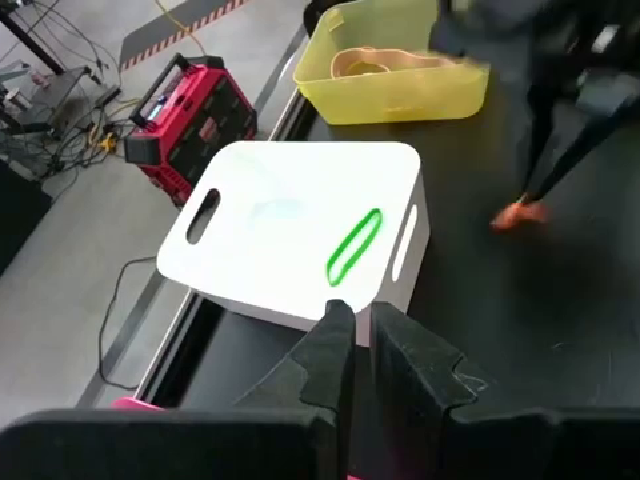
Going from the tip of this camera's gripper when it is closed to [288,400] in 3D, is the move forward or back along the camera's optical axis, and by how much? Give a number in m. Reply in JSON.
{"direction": "back", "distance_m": 0.050}

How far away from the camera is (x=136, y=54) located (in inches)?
115.13

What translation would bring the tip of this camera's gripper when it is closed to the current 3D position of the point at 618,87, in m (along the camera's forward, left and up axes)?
(0.105, -0.139, 0.097)

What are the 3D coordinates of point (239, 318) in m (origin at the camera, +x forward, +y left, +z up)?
(0.392, 0.073, -0.071)

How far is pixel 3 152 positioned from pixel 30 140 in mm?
415

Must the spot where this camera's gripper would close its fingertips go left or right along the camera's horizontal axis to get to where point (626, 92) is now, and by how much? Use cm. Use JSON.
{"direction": "right", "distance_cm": 14.1}

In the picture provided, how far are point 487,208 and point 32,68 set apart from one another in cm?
381.0

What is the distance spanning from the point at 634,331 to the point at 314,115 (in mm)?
371

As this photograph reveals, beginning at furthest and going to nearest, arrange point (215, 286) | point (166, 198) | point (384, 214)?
point (166, 198)
point (384, 214)
point (215, 286)

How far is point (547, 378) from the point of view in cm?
27.0

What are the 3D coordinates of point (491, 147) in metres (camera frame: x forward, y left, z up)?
(0.380, -0.151, 0.082)

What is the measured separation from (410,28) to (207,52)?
2.37 metres

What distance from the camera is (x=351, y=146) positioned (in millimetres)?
332

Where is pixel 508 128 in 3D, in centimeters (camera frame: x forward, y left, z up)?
(38.3, -16.8, 9.9)

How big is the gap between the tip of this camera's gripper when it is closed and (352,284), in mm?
243

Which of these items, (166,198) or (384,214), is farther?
(166,198)

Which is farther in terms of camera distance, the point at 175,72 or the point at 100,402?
the point at 175,72

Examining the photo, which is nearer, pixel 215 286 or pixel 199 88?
pixel 215 286

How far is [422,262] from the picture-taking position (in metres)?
0.35

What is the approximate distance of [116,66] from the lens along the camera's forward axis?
2.96 metres

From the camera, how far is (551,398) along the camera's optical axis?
0.865 feet

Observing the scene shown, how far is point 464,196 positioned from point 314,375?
1.074ft

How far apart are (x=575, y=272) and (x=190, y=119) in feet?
5.07

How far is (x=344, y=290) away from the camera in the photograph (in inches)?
13.85

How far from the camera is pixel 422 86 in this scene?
38.7 cm

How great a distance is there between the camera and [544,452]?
0.04m

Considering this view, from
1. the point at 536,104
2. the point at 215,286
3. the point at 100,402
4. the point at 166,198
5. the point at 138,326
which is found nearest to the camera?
the point at 536,104
